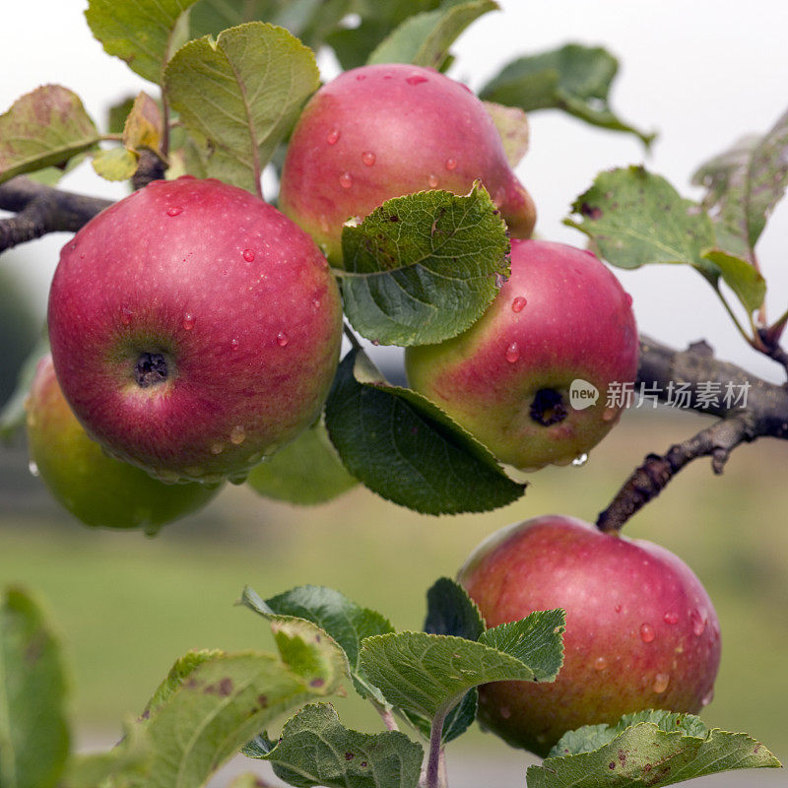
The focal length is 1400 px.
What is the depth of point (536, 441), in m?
0.370
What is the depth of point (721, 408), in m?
0.425
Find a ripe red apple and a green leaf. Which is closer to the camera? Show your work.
Ripe red apple: at (193, 330), depth ≈ 33.2 cm
Green leaf: at (409, 446), depth ≈ 37.4 cm
Comparison: 33.2 < 37.4
Closer: ripe red apple
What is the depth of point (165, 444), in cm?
34.4
